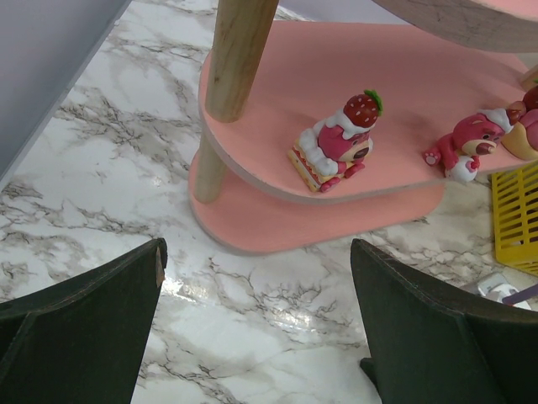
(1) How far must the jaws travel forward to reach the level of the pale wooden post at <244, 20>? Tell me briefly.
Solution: 10.0cm or so.
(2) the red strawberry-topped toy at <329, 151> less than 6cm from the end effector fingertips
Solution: No.
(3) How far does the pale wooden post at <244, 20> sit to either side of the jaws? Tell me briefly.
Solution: Around 0.8cm to the left.
